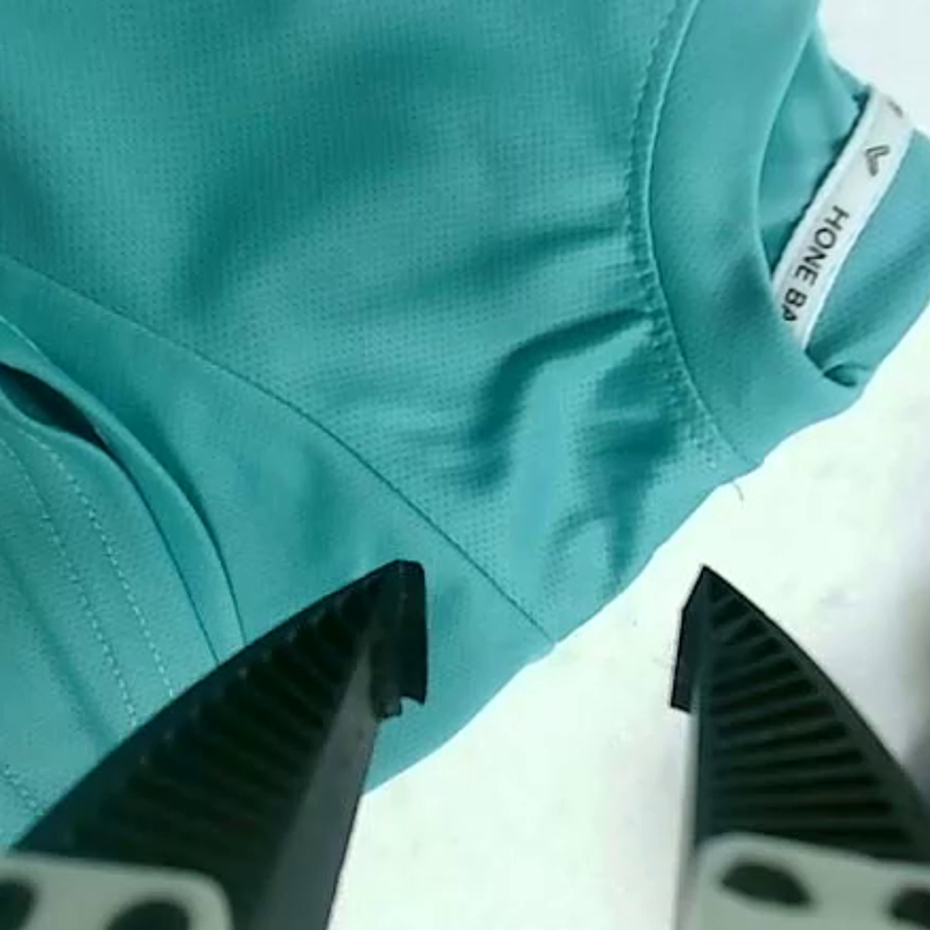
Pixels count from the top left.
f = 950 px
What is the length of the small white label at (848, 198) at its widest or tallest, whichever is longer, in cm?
Approximately 4.0 centimeters.

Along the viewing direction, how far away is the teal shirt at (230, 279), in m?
Approximately 0.166 meters.

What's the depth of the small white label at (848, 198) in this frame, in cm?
Approximately 16.2 centimeters.

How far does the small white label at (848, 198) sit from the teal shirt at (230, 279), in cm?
Approximately 10.6 centimeters.

